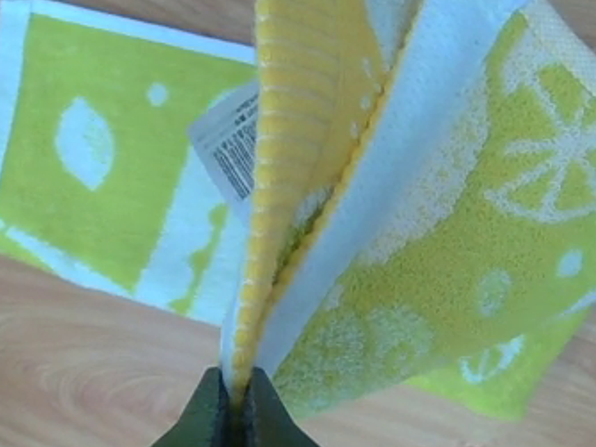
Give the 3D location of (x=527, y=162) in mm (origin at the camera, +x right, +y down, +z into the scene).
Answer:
(70, -18, 221)

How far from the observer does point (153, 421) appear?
33.7 cm

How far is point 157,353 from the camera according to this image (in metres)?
0.33

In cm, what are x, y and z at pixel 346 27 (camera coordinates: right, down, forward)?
(1.2, -4.8, 18.0)

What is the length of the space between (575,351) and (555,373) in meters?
0.01

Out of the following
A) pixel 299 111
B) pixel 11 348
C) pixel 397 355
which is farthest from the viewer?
pixel 11 348

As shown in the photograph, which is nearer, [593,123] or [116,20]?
[593,123]

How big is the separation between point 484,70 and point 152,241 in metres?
0.17

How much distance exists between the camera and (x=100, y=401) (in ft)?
1.12

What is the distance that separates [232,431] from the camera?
0.386 feet

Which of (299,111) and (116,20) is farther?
(116,20)

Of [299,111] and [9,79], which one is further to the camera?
[9,79]

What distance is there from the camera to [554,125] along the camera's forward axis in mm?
221

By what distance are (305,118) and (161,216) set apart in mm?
167

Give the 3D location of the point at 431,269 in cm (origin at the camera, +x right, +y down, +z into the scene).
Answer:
(4.0, 1.4, 21.1)

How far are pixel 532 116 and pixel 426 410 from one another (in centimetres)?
15.2

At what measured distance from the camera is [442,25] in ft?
0.67

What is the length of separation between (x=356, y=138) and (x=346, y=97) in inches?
0.44

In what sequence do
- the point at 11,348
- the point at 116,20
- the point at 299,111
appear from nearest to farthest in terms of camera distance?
the point at 299,111 < the point at 116,20 < the point at 11,348

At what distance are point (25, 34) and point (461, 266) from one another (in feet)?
0.72

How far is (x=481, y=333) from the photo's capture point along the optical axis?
0.722 ft

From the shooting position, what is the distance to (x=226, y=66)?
30.1 cm

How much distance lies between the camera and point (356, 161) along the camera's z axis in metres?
0.18
